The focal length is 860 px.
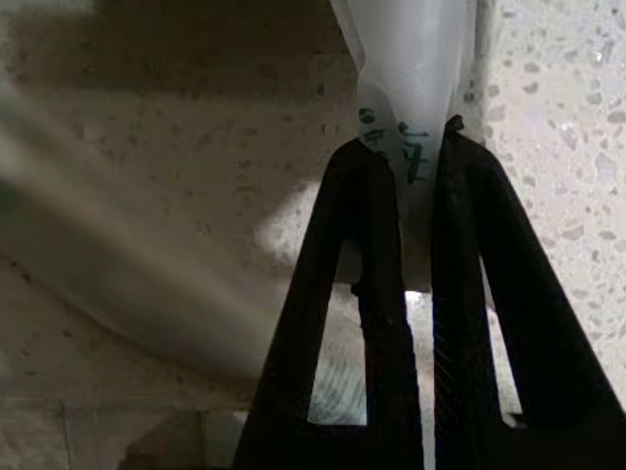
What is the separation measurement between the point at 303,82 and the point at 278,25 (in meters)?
0.015

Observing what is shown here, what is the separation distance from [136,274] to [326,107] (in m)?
0.063

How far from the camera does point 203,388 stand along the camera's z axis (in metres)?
0.252

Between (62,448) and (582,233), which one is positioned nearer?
(582,233)

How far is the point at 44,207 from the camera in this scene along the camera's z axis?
0.210 meters

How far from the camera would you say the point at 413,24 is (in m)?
0.112

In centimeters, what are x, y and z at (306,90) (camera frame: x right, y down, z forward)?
(-0.2, -3.5, 20.8)

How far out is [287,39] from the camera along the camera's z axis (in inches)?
7.92

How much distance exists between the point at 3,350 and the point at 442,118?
0.172 m

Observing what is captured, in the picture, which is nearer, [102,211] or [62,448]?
[102,211]

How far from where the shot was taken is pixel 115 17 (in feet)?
0.651

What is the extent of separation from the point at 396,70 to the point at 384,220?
0.067 feet

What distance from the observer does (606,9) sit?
19.8 centimetres

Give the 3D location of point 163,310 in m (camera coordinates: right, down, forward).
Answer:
(-0.039, 0.019, 0.223)

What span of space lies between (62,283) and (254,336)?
2.01 inches

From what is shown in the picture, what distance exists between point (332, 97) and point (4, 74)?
78 mm

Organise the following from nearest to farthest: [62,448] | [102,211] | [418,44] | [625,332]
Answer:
[418,44] < [102,211] < [625,332] < [62,448]

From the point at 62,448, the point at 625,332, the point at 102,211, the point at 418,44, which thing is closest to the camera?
the point at 418,44

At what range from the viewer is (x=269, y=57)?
0.667 feet

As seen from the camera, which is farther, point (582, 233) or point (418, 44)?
point (582, 233)

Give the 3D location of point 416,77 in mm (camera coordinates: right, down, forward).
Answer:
(14, -21, 114)

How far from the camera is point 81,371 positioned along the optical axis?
24.9 cm

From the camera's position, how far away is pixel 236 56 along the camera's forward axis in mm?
203
